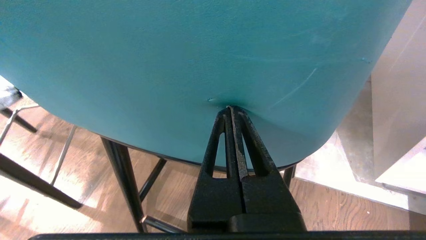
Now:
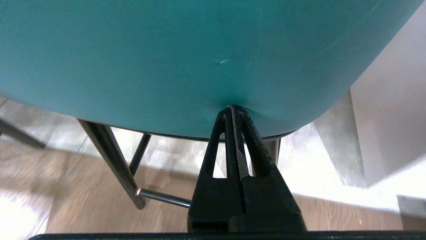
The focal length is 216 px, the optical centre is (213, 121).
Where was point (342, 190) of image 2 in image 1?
[355, 185]
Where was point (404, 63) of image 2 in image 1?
[412, 72]
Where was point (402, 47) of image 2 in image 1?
[413, 59]
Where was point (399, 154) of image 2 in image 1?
[400, 146]
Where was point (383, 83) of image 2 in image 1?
[396, 90]
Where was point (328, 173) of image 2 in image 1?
[343, 169]
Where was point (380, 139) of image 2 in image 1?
[388, 137]
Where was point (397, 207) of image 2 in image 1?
[407, 206]
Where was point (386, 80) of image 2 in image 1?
[399, 87]
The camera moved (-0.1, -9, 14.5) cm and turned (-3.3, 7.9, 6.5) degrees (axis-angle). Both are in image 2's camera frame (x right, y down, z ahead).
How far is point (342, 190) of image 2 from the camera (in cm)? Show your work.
Match in image 1: (355, 185)
Lens distortion: small
Without the rotation = (355, 185) rotated by (3.3, -7.9, -6.5) degrees = (319, 154)
Parallax in y = 154 - 190 = -36 px
Pixels from centre = 154 - 121 = 33 px
Depth = (focal length × move down - pixels from centre × move ahead) / parallax = (216 × (-9) - 33 × 14.5) / (-36) = (-1944 - 478.5) / (-36) = -2422.5 / (-36) = 67.3 cm
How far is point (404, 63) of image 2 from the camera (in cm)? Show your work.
Match in image 1: (412, 72)
Lens distortion: small
Without the rotation = (412, 72) rotated by (3.3, -7.9, -6.5) degrees = (359, 46)
Parallax in x = 359 - 404 = -45 px
Pixels from centre = 359 - 213 = 146 px
Depth = (focal length × move right - pixels from centre × move ahead) / parallax = (216 × (-0.1) - 146 × 14.5) / (-45) = (-21.6 - 2117) / (-45) = -2138.6 / (-45) = 47.5 cm
